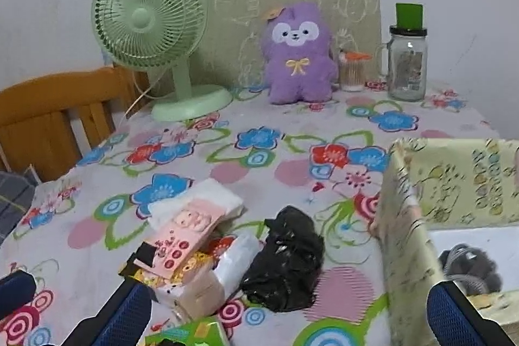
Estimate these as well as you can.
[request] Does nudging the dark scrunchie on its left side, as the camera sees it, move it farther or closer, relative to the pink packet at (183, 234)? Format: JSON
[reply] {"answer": "farther"}
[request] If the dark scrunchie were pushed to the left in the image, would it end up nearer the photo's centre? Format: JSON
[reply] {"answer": "yes"}
